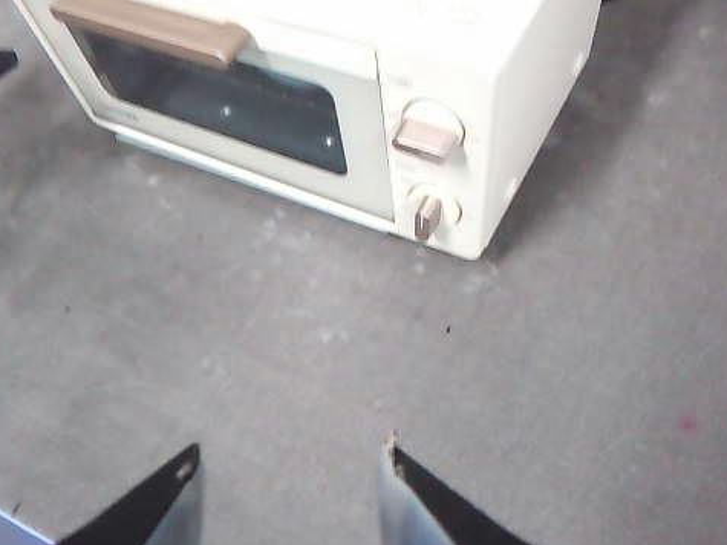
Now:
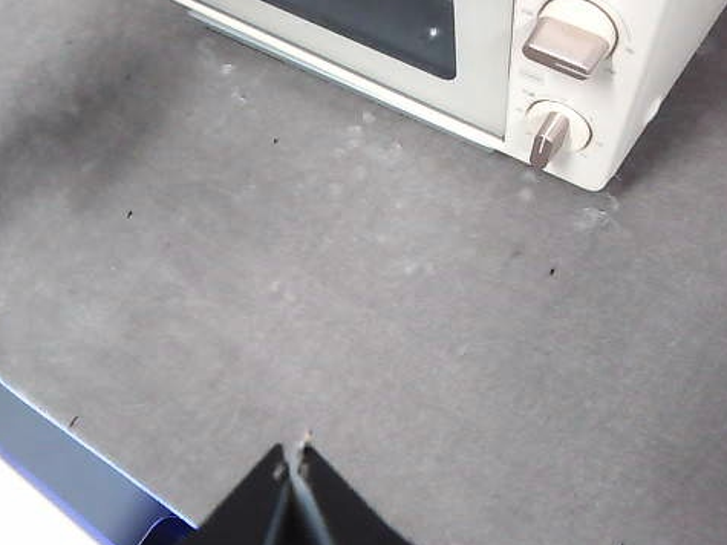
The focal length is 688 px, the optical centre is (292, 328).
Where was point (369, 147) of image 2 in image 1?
[283, 237]
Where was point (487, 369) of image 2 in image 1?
[402, 419]
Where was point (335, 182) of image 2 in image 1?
[256, 269]
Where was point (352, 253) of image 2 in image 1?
[275, 328]
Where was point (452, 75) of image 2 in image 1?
[344, 172]
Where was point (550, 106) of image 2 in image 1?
[424, 190]
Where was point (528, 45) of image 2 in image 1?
[396, 140]
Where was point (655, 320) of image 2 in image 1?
[538, 363]
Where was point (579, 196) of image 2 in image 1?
[464, 266]
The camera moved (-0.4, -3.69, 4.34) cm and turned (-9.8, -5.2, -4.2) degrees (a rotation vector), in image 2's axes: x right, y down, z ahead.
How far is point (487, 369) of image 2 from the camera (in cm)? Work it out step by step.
In image 1: (402, 419)
Lens distortion: small
Corrected for the turn = (402, 419) rotated by (9.8, 5.2, 4.2) degrees = (463, 312)
Parallax in y = 312 − 369 = -57 px
Pixels from centre = 312 − 328 = -16 px
Depth = (focal length × move down − pixels from centre × move ahead) ÷ parallax = (688 × (-3.69) − (-16) × 4.34) ÷ (-57) = (-2538.72 − (-69.44)) ÷ (-57) = -2469.28 ÷ (-57) = 43.3 cm
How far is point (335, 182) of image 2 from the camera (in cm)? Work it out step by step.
In image 1: (256, 269)
Lens distortion: small
Corrected for the turn = (256, 269) rotated by (9.8, 5.2, 4.2) degrees = (327, 147)
Parallax in y = 147 − 182 = -35 px
Pixels from centre = 147 − 328 = -181 px
Depth = (focal length × move down − pixels from centre × move ahead) ÷ parallax = (688 × (-3.69) − (-181) × 4.34) ÷ (-35) = (-2538.72 − (-785.54)) ÷ (-35) = -1753.18 ÷ (-35) = 50.1 cm
